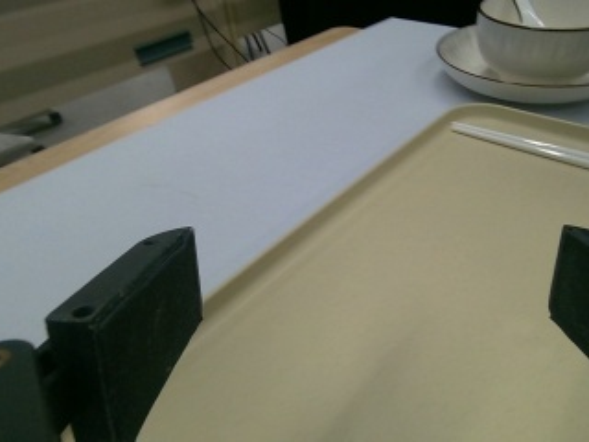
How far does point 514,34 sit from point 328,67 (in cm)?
21.3

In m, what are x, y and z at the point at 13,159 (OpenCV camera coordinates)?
(-1.000, -0.221, 1.522)

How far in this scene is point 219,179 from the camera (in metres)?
0.307

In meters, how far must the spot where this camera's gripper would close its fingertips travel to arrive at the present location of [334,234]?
0.129

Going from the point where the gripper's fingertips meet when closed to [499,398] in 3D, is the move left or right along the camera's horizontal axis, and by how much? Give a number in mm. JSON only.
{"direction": "right", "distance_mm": 63}

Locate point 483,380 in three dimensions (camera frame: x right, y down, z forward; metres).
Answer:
(0.079, 0.067, 0.161)

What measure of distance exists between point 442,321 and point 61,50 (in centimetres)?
133.4

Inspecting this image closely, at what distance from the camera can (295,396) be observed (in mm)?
170

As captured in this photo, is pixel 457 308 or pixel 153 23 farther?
pixel 153 23

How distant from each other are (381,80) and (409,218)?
222mm

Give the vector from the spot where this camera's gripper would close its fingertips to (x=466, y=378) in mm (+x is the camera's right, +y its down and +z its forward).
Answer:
(53, 59, 51)

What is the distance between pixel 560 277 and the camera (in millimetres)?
87

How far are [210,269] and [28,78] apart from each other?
1211mm

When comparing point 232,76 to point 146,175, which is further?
point 232,76

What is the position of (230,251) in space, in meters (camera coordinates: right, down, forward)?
(-0.038, 0.018, 0.246)

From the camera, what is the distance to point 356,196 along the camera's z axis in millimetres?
261

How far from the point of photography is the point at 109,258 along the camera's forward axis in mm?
257

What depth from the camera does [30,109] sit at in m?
1.188

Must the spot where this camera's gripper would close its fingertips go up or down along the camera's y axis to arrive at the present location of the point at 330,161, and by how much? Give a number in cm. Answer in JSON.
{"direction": "up", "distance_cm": 5.3}

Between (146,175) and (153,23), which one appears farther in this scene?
(153,23)

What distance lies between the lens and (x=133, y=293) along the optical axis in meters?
0.069

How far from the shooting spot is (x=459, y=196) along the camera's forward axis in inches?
9.87

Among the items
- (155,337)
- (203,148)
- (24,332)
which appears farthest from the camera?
(203,148)

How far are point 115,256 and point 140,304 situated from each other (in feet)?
0.671

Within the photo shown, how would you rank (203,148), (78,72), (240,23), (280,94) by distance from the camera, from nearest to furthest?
(203,148) → (280,94) → (78,72) → (240,23)

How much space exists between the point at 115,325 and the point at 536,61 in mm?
345

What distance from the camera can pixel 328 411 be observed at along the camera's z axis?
0.533 ft
